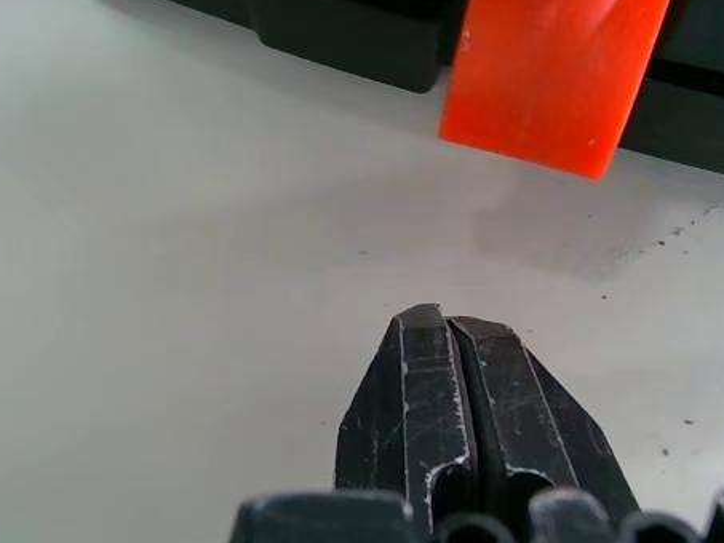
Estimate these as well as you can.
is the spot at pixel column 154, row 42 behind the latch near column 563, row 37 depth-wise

Yes.

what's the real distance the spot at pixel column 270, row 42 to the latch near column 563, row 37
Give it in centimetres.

Around 7.2 centimetres.

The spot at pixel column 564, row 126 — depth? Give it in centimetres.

9.8 centimetres or so.

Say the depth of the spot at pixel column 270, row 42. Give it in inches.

Around 5.6 inches.

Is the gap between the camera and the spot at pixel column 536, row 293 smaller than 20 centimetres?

Yes.

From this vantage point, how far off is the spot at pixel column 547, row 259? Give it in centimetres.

That's 12.9 centimetres.

